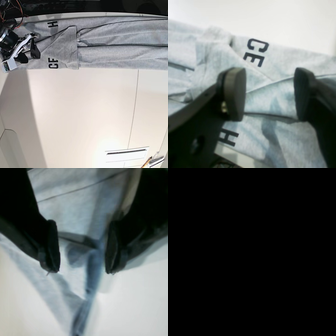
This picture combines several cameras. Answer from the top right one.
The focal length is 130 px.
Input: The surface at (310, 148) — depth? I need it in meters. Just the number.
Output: 0.165
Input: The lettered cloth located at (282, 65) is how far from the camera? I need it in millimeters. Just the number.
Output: 186
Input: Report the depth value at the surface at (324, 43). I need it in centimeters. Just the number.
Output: 17.8
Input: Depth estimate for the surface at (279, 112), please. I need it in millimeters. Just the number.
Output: 181
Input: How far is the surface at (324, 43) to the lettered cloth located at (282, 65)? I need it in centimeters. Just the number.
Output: 7.1
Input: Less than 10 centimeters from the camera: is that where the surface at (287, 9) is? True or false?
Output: false
